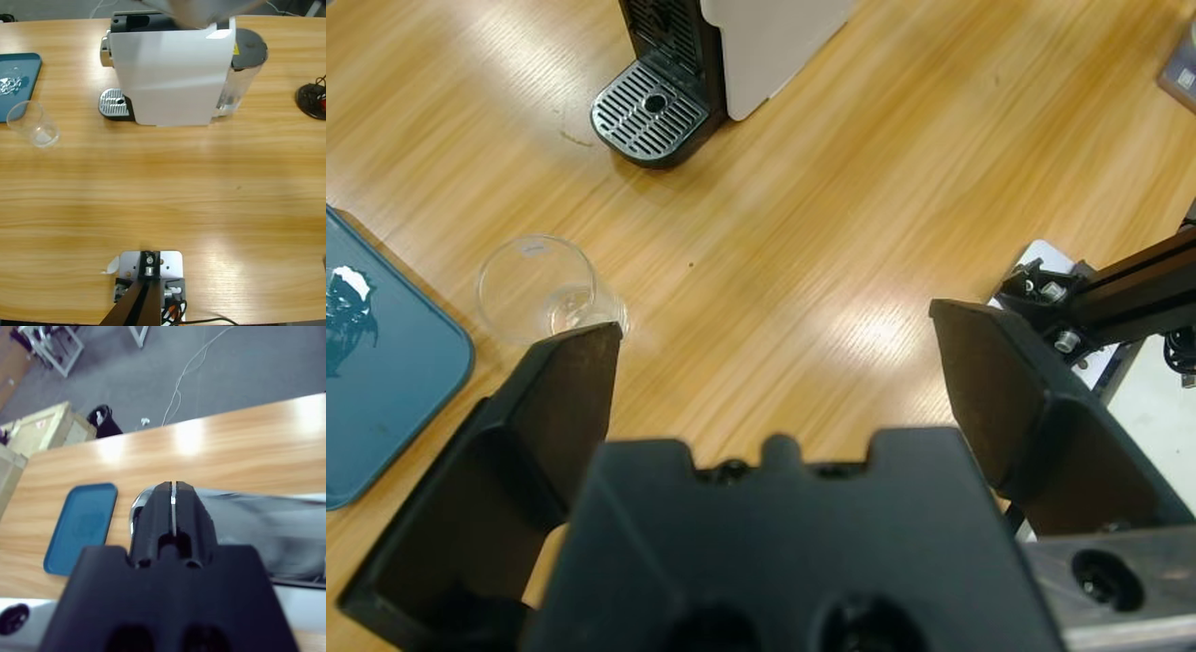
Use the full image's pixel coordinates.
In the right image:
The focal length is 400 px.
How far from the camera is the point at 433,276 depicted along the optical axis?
32.7 cm

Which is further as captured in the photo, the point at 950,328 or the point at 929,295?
the point at 929,295

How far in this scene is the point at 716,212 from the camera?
35.1 centimetres

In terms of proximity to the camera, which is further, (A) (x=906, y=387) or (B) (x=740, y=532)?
(A) (x=906, y=387)

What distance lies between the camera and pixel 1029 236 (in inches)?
14.31

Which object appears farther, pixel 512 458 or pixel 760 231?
pixel 760 231

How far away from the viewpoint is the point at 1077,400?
0.07 meters

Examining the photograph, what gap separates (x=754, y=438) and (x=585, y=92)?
0.34 m

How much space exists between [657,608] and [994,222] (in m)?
0.41

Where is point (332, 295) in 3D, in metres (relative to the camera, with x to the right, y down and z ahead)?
(-0.356, -0.046, 0.316)

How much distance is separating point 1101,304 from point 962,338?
0.811 feet

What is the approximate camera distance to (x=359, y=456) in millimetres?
297

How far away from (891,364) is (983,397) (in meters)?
0.25

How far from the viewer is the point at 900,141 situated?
0.37 m

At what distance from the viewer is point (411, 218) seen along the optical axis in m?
0.33

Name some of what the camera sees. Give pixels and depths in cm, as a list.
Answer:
- cup [544, 289]: 32.8 cm

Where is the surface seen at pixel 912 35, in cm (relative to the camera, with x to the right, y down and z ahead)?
(14.1, -31.3, 39.5)

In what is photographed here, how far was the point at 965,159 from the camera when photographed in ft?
1.23
